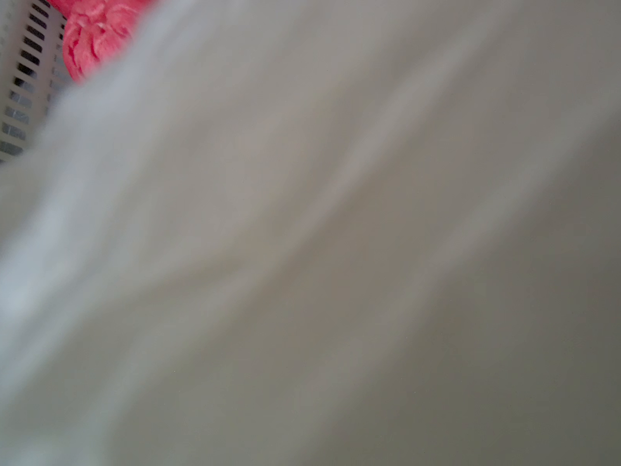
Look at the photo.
From the viewpoint of this photo, the surface at column 430, row 433 is 7.5 centimetres away.
Seen from the camera, the surface at column 518, row 451 lies at a depth of 6.6 centimetres.
In this image, the depth of the surface at column 450, row 405 is roughly 8.0 centimetres.
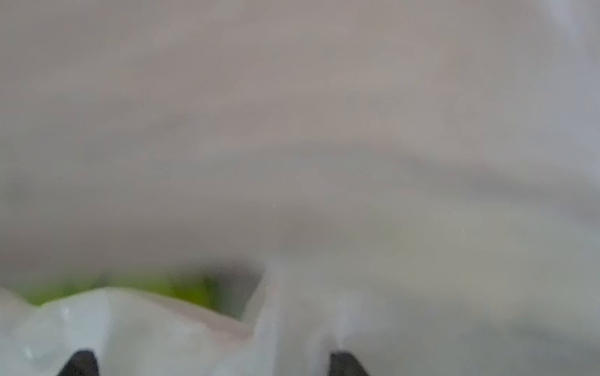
From the viewpoint of this photo, the surface at column 114, row 136 is 18.1 centimetres away.
Seen from the camera, the surface at column 36, row 155 lies at a depth of 18.4 centimetres.
In this image, the depth of the surface at column 525, row 134 is roughly 16.6 centimetres.
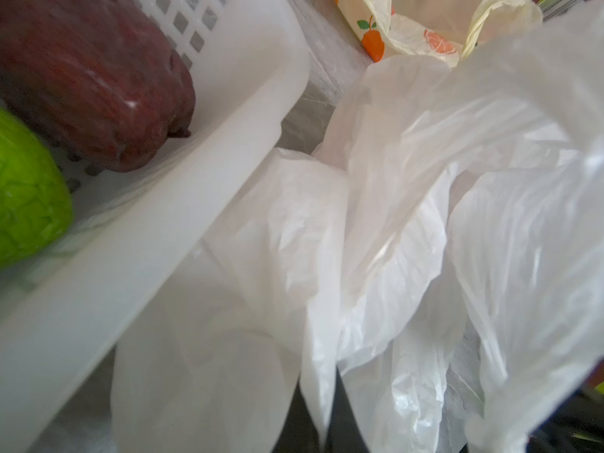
From the viewpoint of this photo, the surface at column 139, row 74 is 10.5 centimetres away.
Seen from the camera, the surface at column 22, row 104 lies at a depth of 9.8 centimetres.
In this image, the depth of the surface at column 60, row 98 is roughly 9.7 centimetres.
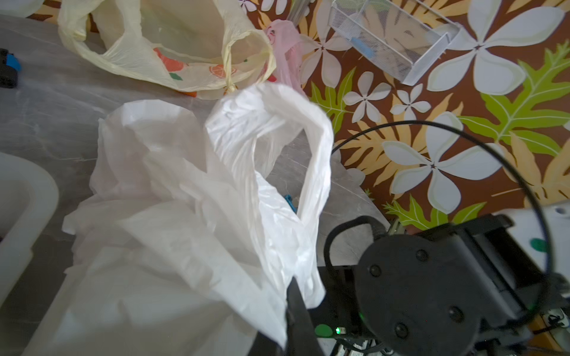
From the viewpoint of this photo, the surface at column 389, row 294 is 10.6 centimetres away.
Seen from the camera, the surface at column 60, row 240 lies at a depth of 21.3 centimetres.
In this image, the depth of the surface at column 242, row 14 is roughly 35.8 centimetres.
